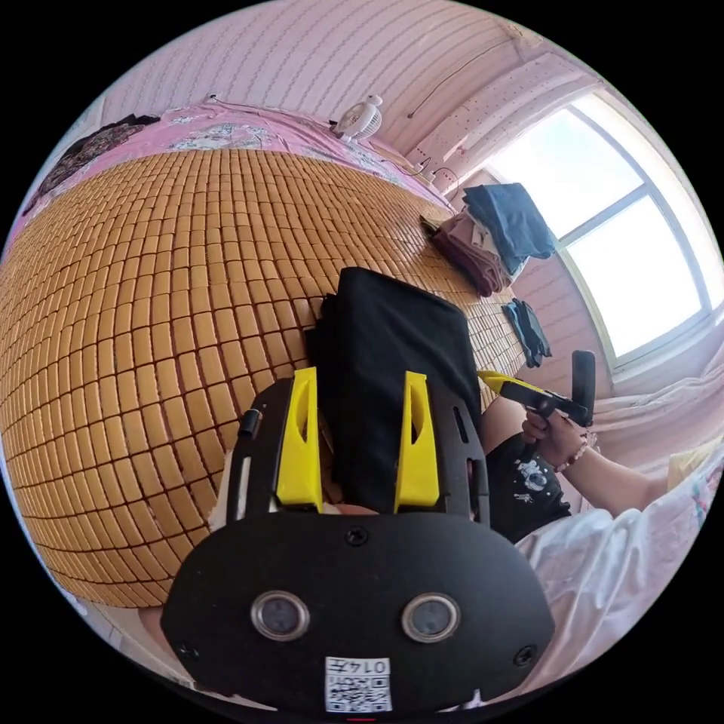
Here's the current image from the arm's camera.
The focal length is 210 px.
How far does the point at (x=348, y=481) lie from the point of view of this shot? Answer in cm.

About 19.0cm.

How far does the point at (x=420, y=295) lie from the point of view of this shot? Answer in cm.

About 31.3cm.

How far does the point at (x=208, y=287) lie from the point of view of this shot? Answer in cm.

About 20.4cm.

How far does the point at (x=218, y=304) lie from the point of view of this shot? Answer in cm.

About 20.4cm.

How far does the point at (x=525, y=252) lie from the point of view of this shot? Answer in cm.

About 45.3cm.

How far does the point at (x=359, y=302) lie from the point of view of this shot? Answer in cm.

About 25.1cm.

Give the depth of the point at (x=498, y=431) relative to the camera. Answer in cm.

About 40.0cm.

